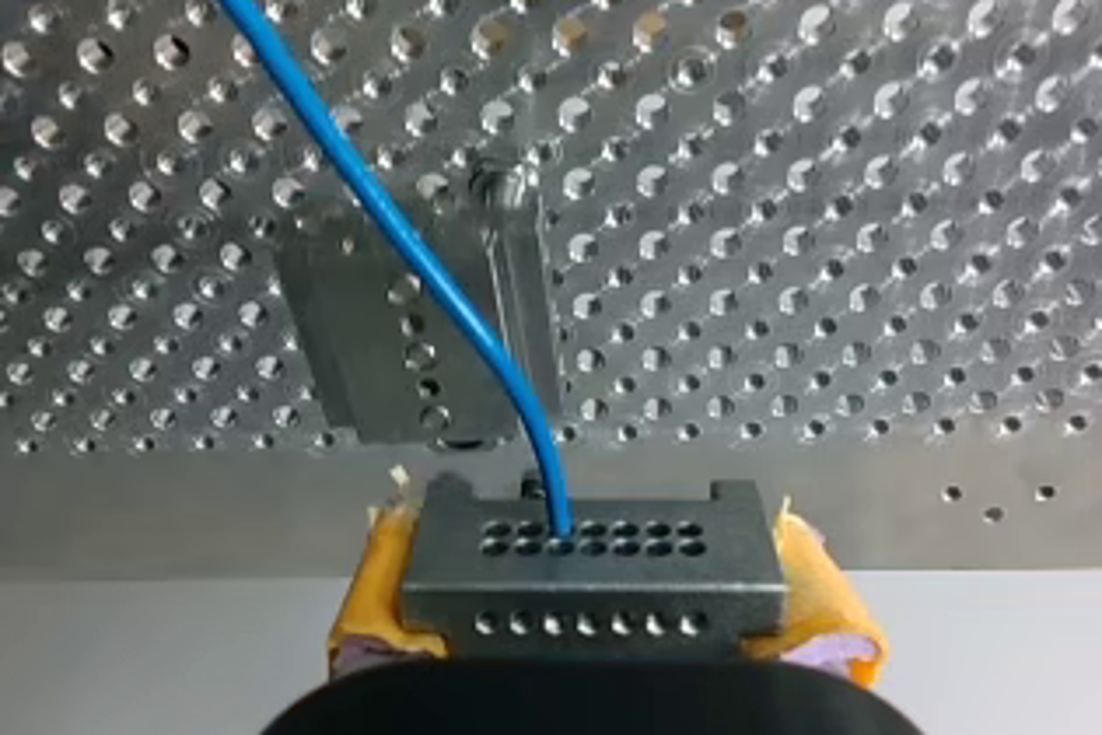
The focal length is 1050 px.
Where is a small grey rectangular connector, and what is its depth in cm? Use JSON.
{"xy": [659, 586], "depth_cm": 12.0}
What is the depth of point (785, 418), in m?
0.334
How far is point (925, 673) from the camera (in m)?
0.791
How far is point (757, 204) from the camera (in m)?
0.289
